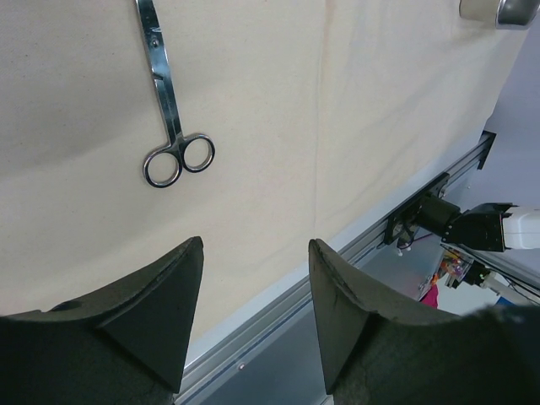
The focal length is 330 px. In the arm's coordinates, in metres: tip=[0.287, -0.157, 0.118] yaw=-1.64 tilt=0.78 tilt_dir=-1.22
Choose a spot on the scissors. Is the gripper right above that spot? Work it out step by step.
Scissors: pixel (179, 143)
Going straight down, the gripper lands at: (155, 165)
Gap right in the image ≈ 0.017 m
Gap up in the image ≈ 0.010 m
Image right, in the arm's axes = (cos(yaw), sin(yaw)) = (cos(-1.64), sin(-1.64)) = (-0.069, -0.998)
Image up, in the arm's axes = (-sin(yaw), cos(yaw)) = (0.998, -0.069)
Move = gap right · image right + gap up · image up = 0.017 · (-0.069, -0.998) + 0.010 · (0.998, -0.069) = (0.009, -0.018) m
Goal = tip + move = (0.287, -0.157) + (0.009, -0.018) = (0.296, -0.175) m
Distance to move = √(0.009² + (-0.018)²) = 0.02012 m
Lined up (within 0.02 m)? 0.02012 ≥ 0.02, so no
